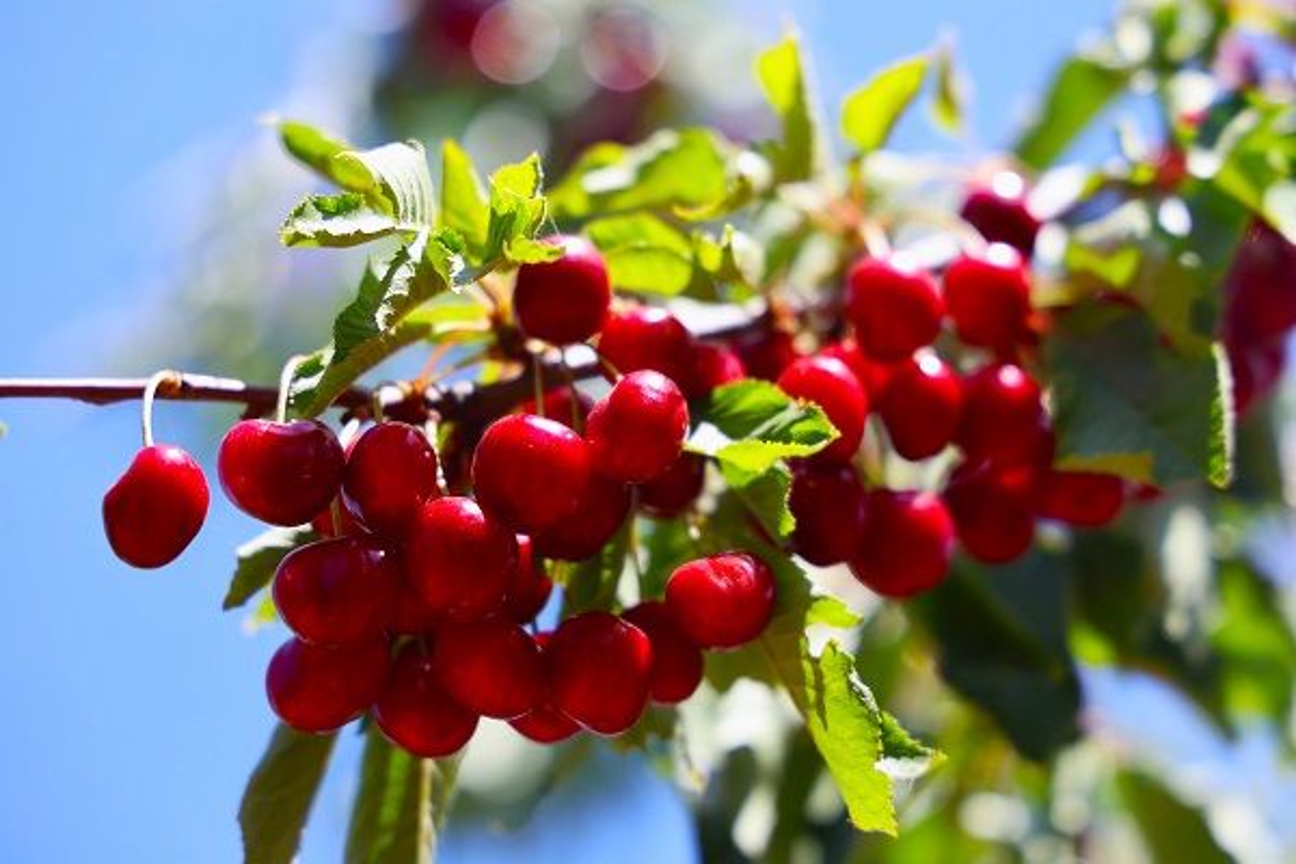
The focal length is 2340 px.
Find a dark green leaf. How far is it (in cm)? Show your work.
Location: (1135, 402)
Edges: (1055, 335), (1227, 476)
Size in the image = sqrt((1227 - 1055)^2 + (476 - 335)^2) = 222 px
Real size: about 4.7 cm
Depth = focal length * real size / size in the image = 2340 * 4.7 / 222 = 49.5 cm
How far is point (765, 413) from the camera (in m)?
0.429
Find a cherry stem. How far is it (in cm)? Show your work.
Location: (150, 400)
Edges: (145, 446), (167, 370)
Size in the image = sqrt((167 - 145)^2 + (446 - 370)^2) = 79 px
Real size: about 1.4 cm
Depth = focal length * real size / size in the image = 2340 * 1.4 / 79 = 41.5 cm
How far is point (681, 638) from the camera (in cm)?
42.6
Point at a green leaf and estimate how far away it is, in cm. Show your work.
Location: (1009, 646)
Edges: (966, 562), (1057, 750)
Size in the image = sqrt((1057 - 966)^2 + (750 - 562)^2) = 209 px
Real size: about 5.3 cm
Depth = focal length * real size / size in the image = 2340 * 5.3 / 209 = 59.3 cm
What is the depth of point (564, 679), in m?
0.407
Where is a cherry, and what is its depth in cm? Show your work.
Location: (461, 558)
Edges: (430, 502), (489, 614)
Size in the image = sqrt((489 - 430)^2 + (614 - 502)^2) = 127 px
Real size: about 2.1 cm
Depth = focal length * real size / size in the image = 2340 * 2.1 / 127 = 38.7 cm
